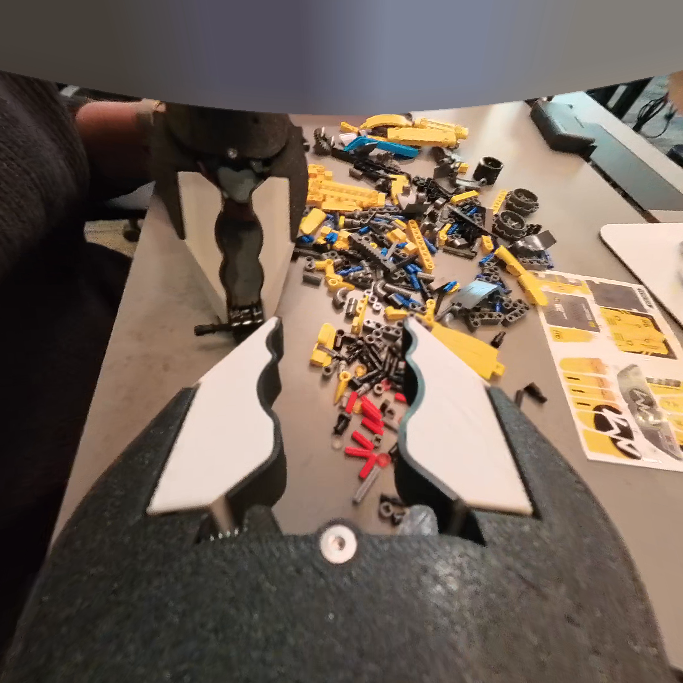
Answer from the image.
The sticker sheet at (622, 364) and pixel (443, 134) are 14 inches apart.
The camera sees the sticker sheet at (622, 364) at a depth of 10 inches.
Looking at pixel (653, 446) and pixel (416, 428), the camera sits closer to pixel (416, 428).
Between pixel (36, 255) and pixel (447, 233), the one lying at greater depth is pixel (447, 233).
